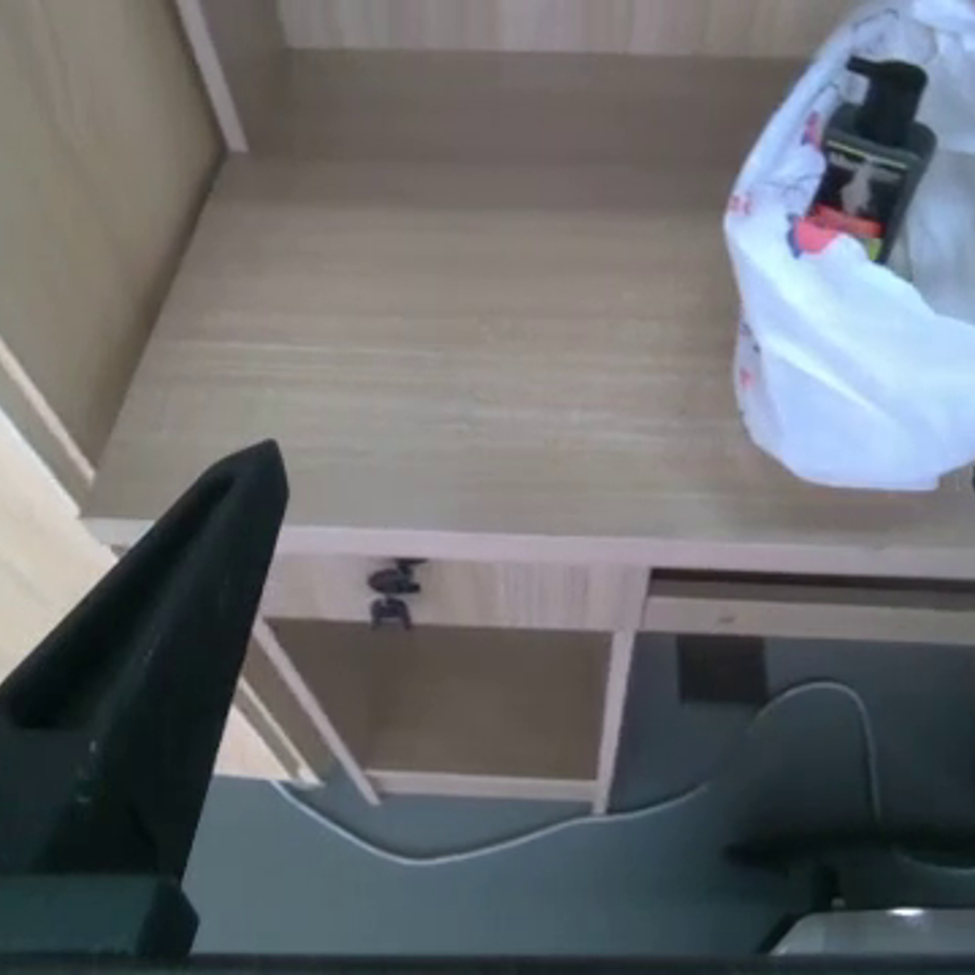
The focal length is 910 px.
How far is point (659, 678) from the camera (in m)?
1.205
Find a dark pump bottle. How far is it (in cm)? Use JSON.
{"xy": [878, 144], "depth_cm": 52.6}
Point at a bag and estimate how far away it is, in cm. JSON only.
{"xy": [889, 364], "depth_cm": 44.0}
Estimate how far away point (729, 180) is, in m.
0.665
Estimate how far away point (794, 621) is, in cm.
59.4
